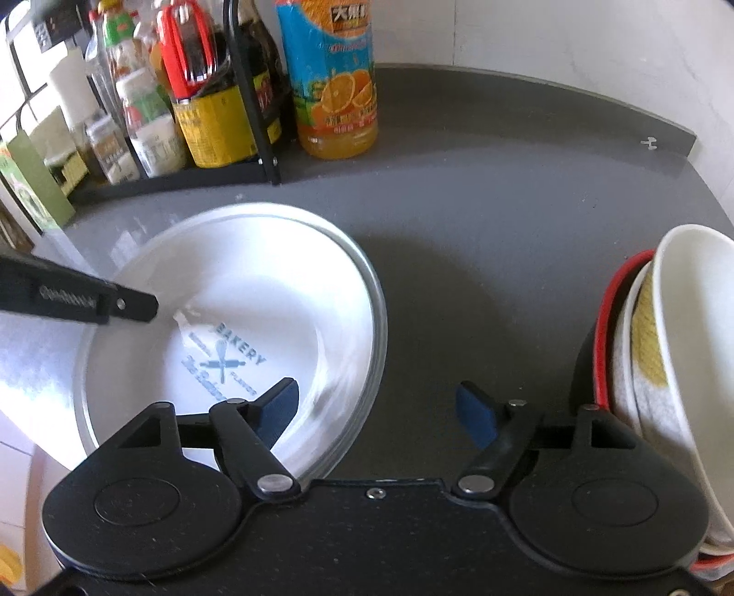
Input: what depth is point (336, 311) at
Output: 17.2 centimetres
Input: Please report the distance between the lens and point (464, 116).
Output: 37.4 centimetres
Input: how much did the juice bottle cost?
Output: Can't tell what it cost from the photo.
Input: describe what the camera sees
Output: A gray countertop with a round white dish with a bakery print, a rack of condiments and a juice bottle at the back, stacked bowl-like containers on the right, and black gripper parts in the foreground.
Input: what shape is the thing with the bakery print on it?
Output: Round, like a disc
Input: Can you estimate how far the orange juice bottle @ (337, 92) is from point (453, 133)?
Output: 15.2 centimetres
